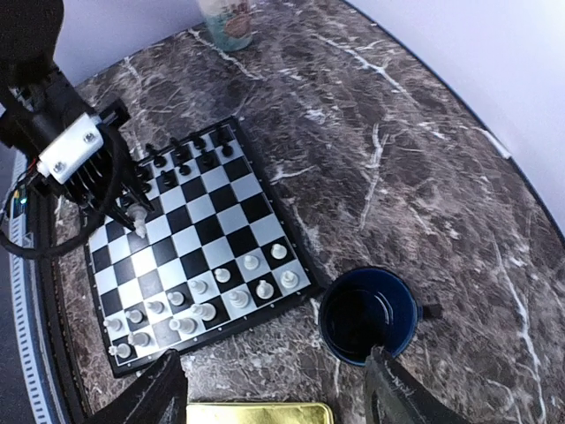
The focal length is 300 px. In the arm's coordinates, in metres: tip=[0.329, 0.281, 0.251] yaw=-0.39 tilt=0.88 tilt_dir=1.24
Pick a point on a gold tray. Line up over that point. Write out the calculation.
Gold tray: at (199, 412)
Where the gripper would land: (293, 350)
Offset right in the picture ≈ -0.108 m
Offset up in the picture ≈ -0.079 m
Picture right, in the arm's axes = (cos(yaw), sin(yaw)) = (cos(-0.39), sin(-0.39)) = (0.925, -0.380)
Picture up, in the arm's axes = (-sin(yaw), cos(yaw)) = (0.380, 0.925)
Move = offset right × picture right + offset up × picture up = -0.108 × (0.925, -0.380) + (-0.079) × (0.380, 0.925) = (-0.130, -0.032) m
Target = tip + move = (0.329, 0.281) + (-0.130, -0.032) = (0.199, 0.249) m
Distance to move = √((-0.130)² + (-0.032)²) = 0.134 m
Lined up before the move (within 0.02 m)? 0.134 ≥ 0.02, so no
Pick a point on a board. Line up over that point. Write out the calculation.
Board: at (216, 215)
Where the gripper would land: (293, 350)
Offset right in the picture ≈ -0.090 m
Offset up in the picture ≈ 0.160 m
Picture right, in the arm's axes = (cos(yaw), sin(yaw)) = (cos(-0.39), sin(-0.39)) = (0.925, -0.380)
Picture up, in the arm's axes = (-sin(yaw), cos(yaw)) = (0.380, 0.925)
Move = offset right × picture right + offset up × picture up = -0.090 × (0.925, -0.380) + 0.160 × (0.380, 0.925) = (-0.022, 0.182) m
Target = tip + move = (0.329, 0.281) + (-0.022, 0.182) = (0.307, 0.463) m
Distance to move = √((-0.022)² + 0.182²) = 0.183 m
Lined up before the move (within 0.02 m)? 0.183 ≥ 0.02, so no
